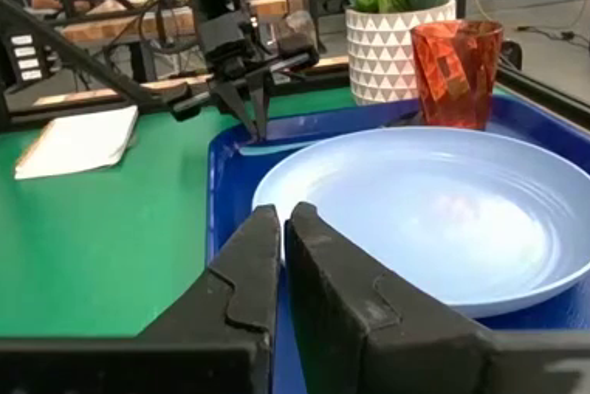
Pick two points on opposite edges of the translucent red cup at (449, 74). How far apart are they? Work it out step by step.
True size ≈ 7.4 cm
Edges: (417, 74), (494, 74)
Apparent size = 494 - 417 = 77 px
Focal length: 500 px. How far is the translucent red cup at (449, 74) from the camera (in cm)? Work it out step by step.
Depth = focal length · true size / apparent size = 500 · 7.4 / 77 = 48.1 cm
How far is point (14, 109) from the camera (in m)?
0.782
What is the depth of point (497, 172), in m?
0.424
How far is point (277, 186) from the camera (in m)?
0.436
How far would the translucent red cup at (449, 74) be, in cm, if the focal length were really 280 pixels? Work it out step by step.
Depth = focal length · true size / apparent size = 280 · 7.4 / 77 = 26.9 cm
